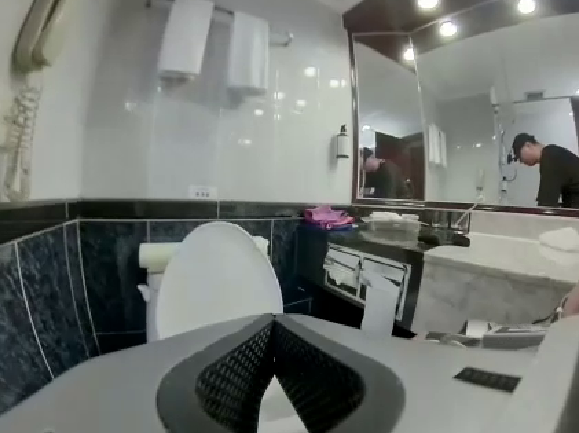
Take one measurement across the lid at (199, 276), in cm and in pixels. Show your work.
Physical span ≈ 29.5 cm
Opposite edges: (161, 285), (269, 262)
Span in pixels = √((269 - 161)² + (285 - 262)²) = 110 px
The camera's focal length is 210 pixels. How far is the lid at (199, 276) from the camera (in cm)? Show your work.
Distance = focal length × physical span / span in pixels = 210 × 29.5 / 110 = 56.3 cm
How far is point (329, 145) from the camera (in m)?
0.965
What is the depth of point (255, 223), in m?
0.806
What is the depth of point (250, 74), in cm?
63.8
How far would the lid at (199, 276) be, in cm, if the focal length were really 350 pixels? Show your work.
Distance = focal length × physical span / span in pixels = 350 × 29.5 / 110 = 93.9 cm
